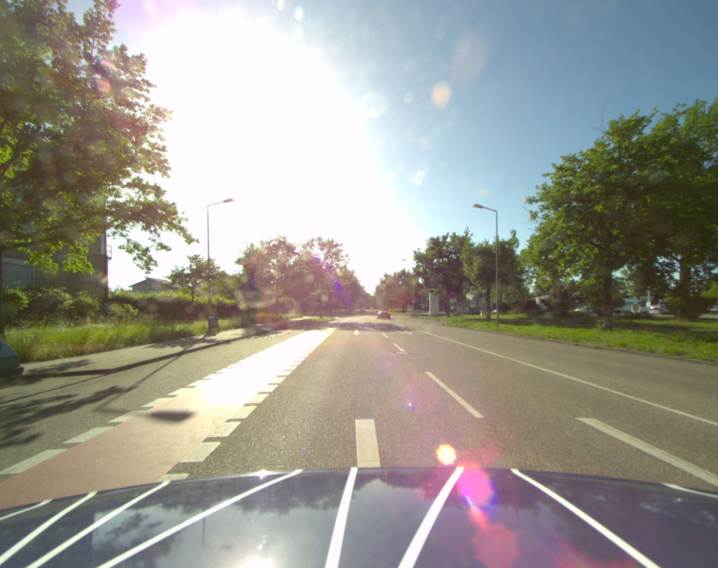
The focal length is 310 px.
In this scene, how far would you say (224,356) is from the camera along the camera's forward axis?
11.6 meters

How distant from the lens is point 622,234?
1245cm

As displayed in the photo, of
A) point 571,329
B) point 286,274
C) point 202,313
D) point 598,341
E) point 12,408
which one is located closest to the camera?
point 12,408

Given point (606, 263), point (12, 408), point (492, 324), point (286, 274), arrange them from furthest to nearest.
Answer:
1. point (286, 274)
2. point (492, 324)
3. point (606, 263)
4. point (12, 408)

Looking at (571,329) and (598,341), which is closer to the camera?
(598,341)

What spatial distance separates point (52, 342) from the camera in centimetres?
1110

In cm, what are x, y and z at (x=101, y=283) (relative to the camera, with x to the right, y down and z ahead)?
(-2044, -1, 2460)

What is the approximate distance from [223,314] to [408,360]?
28.4 metres

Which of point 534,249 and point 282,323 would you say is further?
point 282,323

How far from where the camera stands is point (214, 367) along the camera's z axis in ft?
30.7

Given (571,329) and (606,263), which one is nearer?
(606,263)

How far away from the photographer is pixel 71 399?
6.20m

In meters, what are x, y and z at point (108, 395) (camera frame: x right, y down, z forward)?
(-5.32, 2.38, 6.38)

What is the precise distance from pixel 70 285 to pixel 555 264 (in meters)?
31.1

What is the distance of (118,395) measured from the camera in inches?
252

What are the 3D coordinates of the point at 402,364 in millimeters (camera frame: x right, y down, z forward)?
(1248, 2335, 8888)

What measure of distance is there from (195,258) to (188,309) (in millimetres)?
5554

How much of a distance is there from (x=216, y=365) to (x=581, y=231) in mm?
15376

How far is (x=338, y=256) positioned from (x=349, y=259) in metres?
1.94

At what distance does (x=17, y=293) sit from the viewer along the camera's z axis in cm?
1483

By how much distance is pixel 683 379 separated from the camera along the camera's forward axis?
7407mm

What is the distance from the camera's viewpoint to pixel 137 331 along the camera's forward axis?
553 inches

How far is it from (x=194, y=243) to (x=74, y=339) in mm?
6346
